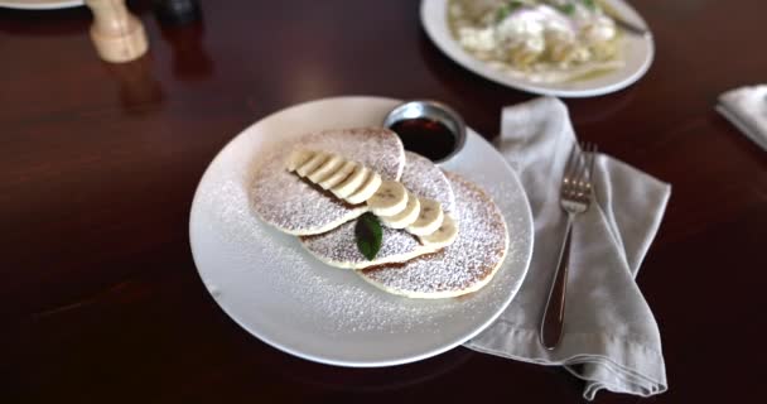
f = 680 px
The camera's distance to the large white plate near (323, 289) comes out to 0.539 m.
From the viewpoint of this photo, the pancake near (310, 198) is 0.569 m away.
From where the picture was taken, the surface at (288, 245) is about 0.567 m away.
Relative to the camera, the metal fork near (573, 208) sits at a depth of 0.617 m.
